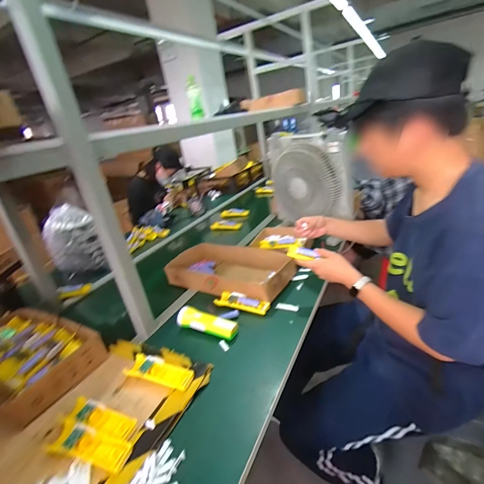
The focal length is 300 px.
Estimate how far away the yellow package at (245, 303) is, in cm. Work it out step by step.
Endpoints: (216, 298), (269, 309)
Physical size ≈ 15.7 cm
Size in pixels = sqrt((269 - 216)^2 + (309 - 298)^2) = 54 px
Distance = focal length * physical size / size in pixels = 300 * 15.7 / 54 = 87.2 cm
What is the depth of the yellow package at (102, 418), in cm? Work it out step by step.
Endpoints: (74, 406), (134, 432)
Physical size ≈ 12.8 cm
Size in pixels = sqrt((134 - 74)^2 + (432 - 406)^2) = 65 px
Distance = focal length * physical size / size in pixels = 300 * 12.8 / 65 = 59.1 cm
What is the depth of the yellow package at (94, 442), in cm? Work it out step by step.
Endpoints: (58, 432), (127, 460)
Physical size ≈ 13.3 cm
Size in pixels = sqrt((127 - 58)^2 + (460 - 432)^2) = 74 px
Distance = focal length * physical size / size in pixels = 300 * 13.3 / 74 = 53.9 cm
